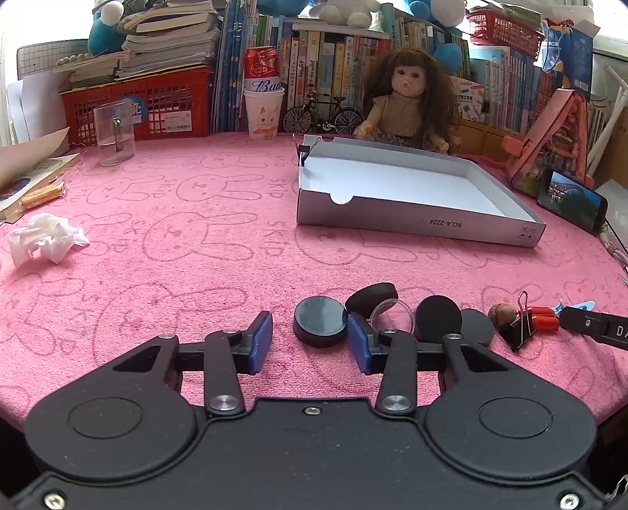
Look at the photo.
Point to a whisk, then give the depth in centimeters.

I don't see the whisk anywhere in the frame.

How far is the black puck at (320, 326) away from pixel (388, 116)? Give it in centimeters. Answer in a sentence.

The actual distance between the black puck at (320, 326) and pixel (388, 116) is close to 48.1 centimetres.

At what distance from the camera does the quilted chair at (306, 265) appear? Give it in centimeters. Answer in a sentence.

I can't find the quilted chair in this picture.

